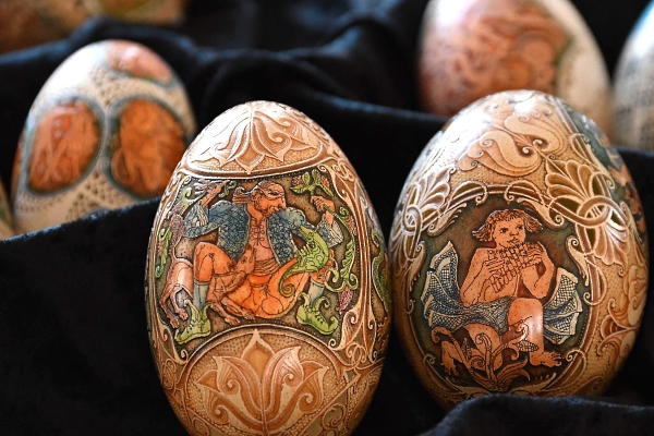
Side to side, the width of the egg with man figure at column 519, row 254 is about 6.4 cm.
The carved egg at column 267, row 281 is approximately 5.7 cm in width.
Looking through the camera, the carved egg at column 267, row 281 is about 26.4 cm away.
